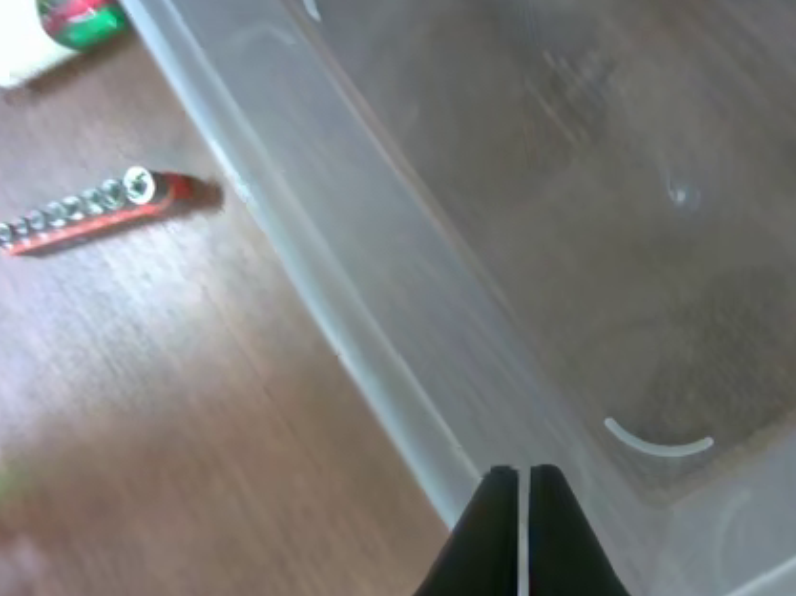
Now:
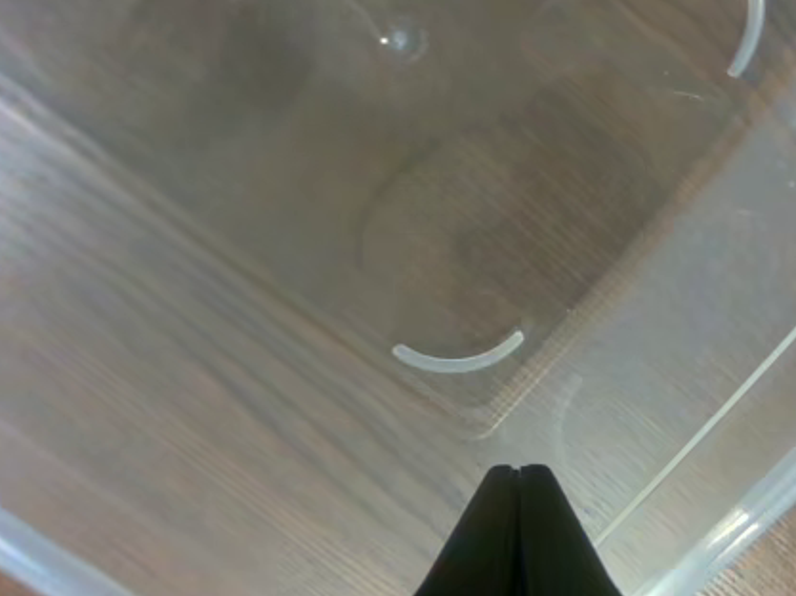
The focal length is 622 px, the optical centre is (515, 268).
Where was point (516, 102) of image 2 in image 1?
[761, 265]
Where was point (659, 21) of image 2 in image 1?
out of view
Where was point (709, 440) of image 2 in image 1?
out of view
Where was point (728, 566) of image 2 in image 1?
out of view
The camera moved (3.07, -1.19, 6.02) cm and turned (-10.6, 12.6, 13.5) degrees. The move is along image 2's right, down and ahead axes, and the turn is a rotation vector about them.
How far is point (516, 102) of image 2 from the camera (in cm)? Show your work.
Same point in image 1: (761, 265)
Lens distortion: small
Without the rotation = (761, 265) rotated by (10.6, -12.6, -13.5) degrees = (598, 112)
Shift in x = 598 - 516 = 82 px
Pixels from centre = 598 - 515 = 83 px
Depth = (focal length * move right - pixels from centre * move ahead) / shift = (622 * 3.07 - 83 * 6.02) / 82 = (1909.54 - 499.66) / 82 = 1409.88 / 82 = 17.2 cm
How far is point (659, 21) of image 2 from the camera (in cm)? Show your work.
Same point in image 1: out of view, so can't triangulate
Estimated depth: about 16.5 cm
